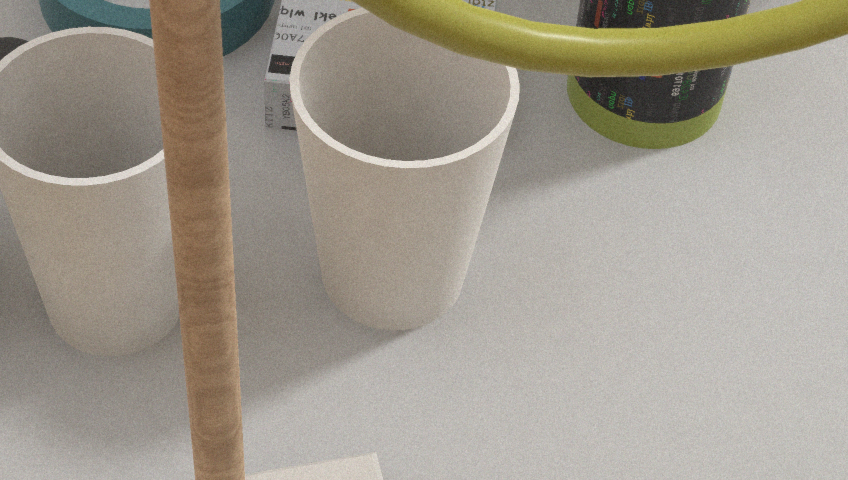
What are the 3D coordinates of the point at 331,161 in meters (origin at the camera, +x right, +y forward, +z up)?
(-0.029, 0.547, 0.025)

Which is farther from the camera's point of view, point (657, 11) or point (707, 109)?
point (707, 109)

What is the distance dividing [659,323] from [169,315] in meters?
0.178

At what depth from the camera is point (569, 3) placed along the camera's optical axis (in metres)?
0.735

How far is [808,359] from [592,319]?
79 millimetres

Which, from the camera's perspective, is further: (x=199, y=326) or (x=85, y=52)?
(x=85, y=52)

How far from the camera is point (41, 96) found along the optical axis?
0.571 meters

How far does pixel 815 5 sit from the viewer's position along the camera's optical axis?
0.397 metres

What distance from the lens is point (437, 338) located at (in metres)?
0.620

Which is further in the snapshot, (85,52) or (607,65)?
(85,52)

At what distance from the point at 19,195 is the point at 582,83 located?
0.243m

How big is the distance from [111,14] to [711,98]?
23.9 centimetres

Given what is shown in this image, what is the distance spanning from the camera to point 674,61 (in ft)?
1.289

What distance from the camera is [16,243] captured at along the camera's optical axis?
637 millimetres

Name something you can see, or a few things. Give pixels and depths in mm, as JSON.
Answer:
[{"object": "cup", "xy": [92, 223], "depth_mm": 538}]

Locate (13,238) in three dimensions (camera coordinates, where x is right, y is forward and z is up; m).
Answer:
(-0.153, 0.638, 0.001)

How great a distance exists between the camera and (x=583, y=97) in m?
0.684

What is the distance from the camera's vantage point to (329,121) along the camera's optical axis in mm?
599
